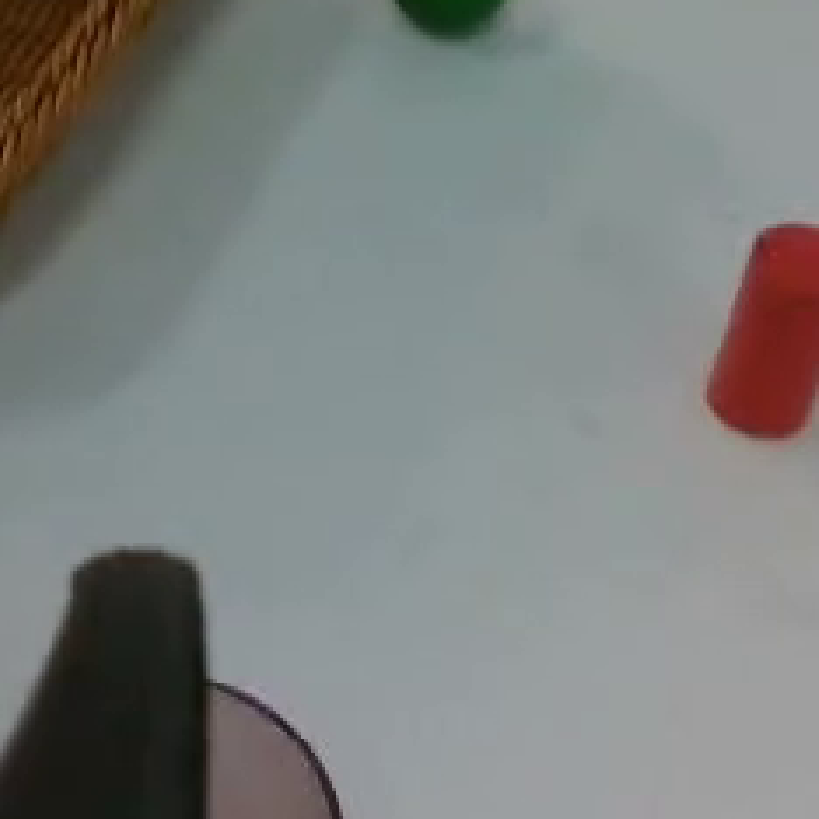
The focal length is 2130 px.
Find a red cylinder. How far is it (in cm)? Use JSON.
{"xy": [799, 278], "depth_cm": 58.9}
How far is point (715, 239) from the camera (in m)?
0.690
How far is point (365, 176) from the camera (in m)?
0.707
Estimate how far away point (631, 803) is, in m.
0.527
